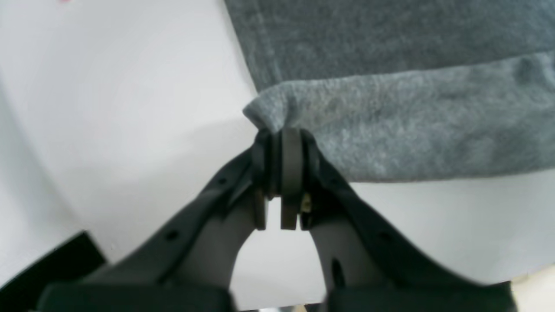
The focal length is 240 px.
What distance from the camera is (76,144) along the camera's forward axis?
270 millimetres

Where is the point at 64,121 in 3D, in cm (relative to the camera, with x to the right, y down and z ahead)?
(-24.4, -4.2, 26.1)

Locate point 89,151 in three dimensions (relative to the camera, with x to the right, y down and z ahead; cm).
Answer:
(-22.0, -0.8, 26.7)

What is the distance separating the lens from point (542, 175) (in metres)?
0.144

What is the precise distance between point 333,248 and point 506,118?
14.0cm

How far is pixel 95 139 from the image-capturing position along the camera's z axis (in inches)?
10.12

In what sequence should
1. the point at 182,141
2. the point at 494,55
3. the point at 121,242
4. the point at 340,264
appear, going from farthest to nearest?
the point at 121,242, the point at 182,141, the point at 494,55, the point at 340,264

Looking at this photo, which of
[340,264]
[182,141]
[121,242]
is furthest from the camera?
[121,242]

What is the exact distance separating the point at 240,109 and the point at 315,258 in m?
0.149

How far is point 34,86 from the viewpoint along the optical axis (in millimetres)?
255

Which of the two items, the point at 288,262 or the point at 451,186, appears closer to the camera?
the point at 451,186

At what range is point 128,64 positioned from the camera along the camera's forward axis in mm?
209

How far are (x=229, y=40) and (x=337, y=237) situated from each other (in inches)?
6.30

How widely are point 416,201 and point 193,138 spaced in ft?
0.626

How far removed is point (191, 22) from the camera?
0.583 ft

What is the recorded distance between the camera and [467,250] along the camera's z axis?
17.5cm

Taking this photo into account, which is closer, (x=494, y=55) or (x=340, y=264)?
(x=340, y=264)

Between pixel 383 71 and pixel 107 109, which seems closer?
pixel 383 71

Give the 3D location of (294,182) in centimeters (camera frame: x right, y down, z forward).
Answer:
(0.5, 0.9, 8.6)

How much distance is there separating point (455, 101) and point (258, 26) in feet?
0.441

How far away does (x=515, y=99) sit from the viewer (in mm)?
136

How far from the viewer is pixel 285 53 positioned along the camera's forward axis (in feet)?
0.533

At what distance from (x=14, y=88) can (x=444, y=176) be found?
0.441 meters
